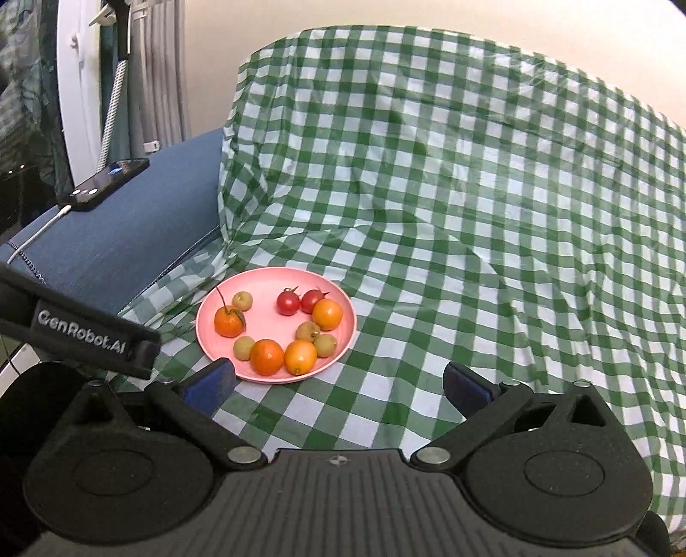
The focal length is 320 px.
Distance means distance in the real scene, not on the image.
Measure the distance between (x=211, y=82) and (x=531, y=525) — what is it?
118.7cm

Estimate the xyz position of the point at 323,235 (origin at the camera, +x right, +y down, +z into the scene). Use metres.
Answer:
(-0.029, -0.090, 0.557)

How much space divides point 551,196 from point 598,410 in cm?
65.9

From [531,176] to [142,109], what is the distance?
3.275ft

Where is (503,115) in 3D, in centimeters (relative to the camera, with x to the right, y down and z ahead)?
(35.1, -36.5, 54.8)

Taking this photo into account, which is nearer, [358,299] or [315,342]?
[315,342]

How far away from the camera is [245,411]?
0.997 feet

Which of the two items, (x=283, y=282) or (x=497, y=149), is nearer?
(x=283, y=282)

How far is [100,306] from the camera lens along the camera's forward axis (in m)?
0.303

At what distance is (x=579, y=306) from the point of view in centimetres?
45.1

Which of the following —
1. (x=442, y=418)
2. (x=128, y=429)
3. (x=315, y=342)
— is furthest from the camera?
(x=315, y=342)

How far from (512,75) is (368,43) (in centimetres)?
32.5

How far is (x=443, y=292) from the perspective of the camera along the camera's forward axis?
0.479 m

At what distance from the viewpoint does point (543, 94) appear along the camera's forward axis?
0.501 metres

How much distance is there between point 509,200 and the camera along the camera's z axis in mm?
576

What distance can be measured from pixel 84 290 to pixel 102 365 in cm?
28.9

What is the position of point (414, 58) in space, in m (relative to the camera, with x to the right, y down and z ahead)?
(0.162, -0.493, 0.551)

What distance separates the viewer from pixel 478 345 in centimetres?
39.5

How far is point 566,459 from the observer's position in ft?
0.149

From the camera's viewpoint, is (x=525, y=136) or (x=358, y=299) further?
(x=525, y=136)

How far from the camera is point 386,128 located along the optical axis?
24.03 inches

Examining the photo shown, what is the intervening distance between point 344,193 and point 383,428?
479 mm

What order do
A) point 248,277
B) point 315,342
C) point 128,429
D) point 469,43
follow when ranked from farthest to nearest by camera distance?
point 469,43 > point 248,277 > point 315,342 > point 128,429
